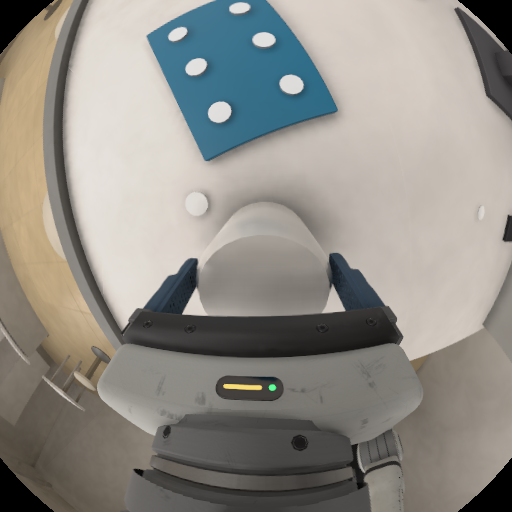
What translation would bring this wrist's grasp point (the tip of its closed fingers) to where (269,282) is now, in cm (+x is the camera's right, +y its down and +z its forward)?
(0.3, 0.8, -4.0)

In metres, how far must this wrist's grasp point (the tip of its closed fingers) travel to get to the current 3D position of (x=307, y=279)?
0.050

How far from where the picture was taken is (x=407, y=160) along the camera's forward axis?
0.159 meters

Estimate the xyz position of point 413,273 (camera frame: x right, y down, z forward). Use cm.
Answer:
(22.9, 2.5, 22.1)

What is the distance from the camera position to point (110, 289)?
26.2cm

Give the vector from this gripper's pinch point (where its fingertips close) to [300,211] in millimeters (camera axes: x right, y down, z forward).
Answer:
(40, -55, 33)

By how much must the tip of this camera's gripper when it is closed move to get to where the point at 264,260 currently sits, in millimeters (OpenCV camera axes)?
(-1, -6, -47)

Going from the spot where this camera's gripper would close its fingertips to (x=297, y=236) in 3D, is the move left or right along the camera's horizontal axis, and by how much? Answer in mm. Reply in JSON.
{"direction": "right", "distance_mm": 19}

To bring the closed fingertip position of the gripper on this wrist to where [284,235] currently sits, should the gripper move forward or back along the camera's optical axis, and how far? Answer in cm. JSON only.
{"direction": "back", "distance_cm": 5.2}

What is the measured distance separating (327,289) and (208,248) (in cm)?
8.3

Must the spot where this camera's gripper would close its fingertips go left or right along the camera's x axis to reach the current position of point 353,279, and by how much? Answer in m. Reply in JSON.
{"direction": "right", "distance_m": 0.057}

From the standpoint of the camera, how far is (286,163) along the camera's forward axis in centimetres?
17.6

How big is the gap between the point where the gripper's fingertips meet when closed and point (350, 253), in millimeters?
117

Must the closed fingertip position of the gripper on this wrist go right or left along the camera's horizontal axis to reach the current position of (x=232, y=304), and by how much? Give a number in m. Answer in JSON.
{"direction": "left", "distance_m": 0.022}

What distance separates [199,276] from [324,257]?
0.082 m

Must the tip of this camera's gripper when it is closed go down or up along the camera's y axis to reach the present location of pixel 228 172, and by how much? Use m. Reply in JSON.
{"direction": "up", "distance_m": 0.092}

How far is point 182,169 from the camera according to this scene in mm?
182

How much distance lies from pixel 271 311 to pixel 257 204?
0.100 m

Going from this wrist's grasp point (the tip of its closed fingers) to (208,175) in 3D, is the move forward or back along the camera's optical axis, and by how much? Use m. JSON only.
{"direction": "forward", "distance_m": 0.021}

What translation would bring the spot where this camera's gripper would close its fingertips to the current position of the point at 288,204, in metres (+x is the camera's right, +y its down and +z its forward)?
(0.027, -0.061, 0.031)
